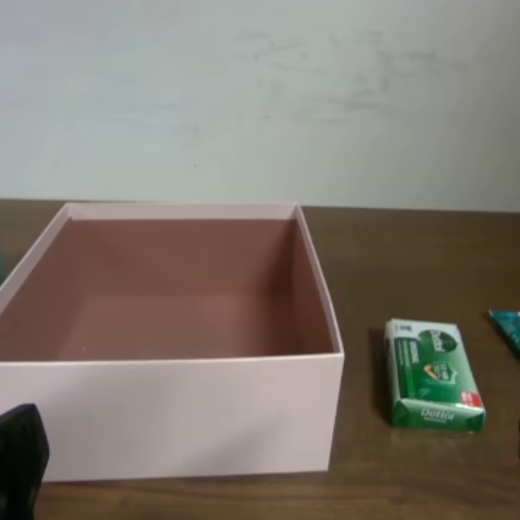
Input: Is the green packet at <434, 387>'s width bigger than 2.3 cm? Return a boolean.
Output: True
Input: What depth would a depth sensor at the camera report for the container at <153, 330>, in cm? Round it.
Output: 39
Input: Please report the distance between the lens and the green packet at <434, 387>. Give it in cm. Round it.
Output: 30
